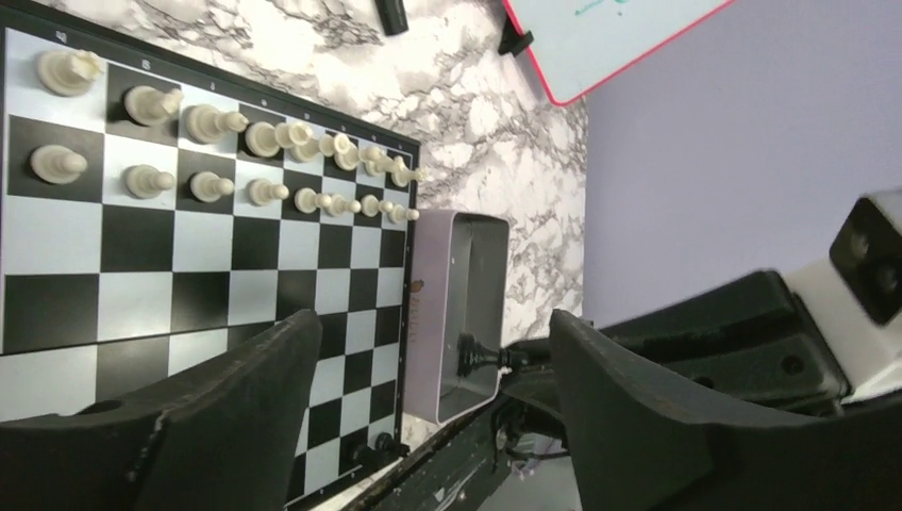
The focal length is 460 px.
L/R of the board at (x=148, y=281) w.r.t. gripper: Left
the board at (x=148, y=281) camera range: 224 millimetres
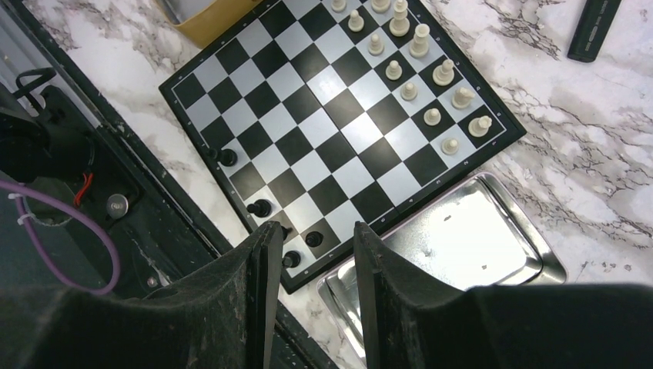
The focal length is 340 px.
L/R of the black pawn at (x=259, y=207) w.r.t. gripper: Left
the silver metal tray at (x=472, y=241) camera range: 327 millimetres
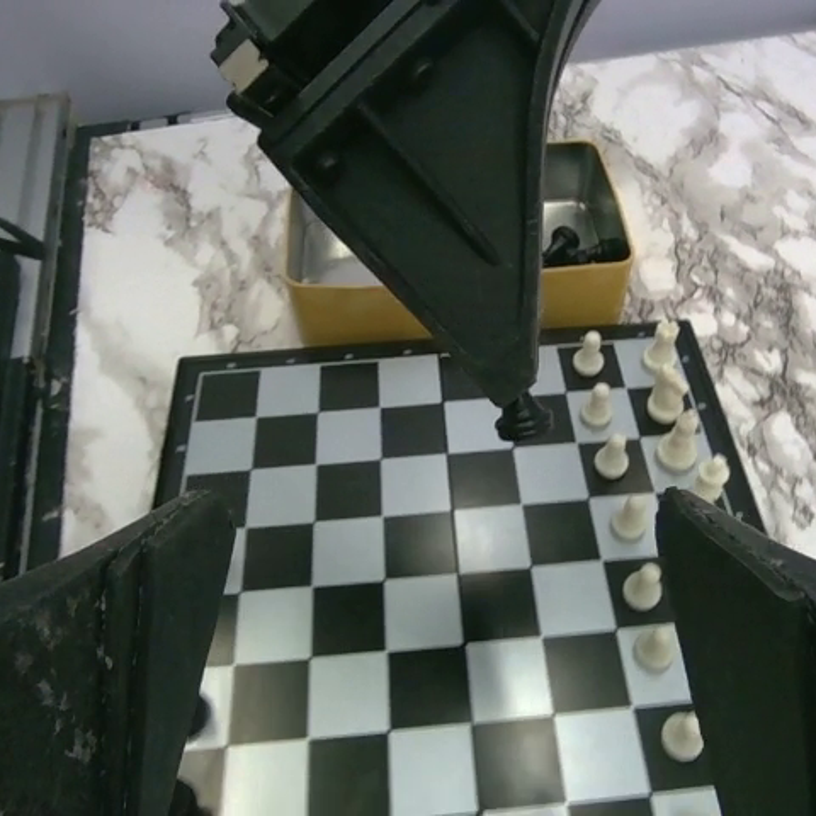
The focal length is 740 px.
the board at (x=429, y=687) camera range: 295 millimetres
